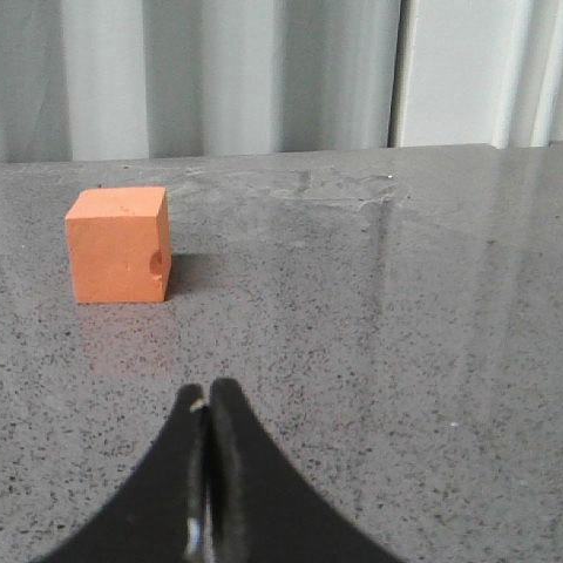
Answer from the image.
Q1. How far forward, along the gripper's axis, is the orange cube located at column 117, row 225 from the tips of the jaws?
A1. About 25.2 cm.

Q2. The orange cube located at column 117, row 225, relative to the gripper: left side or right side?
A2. Left.

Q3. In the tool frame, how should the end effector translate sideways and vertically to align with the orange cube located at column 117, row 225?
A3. 6.1 cm left and 3.2 cm down.

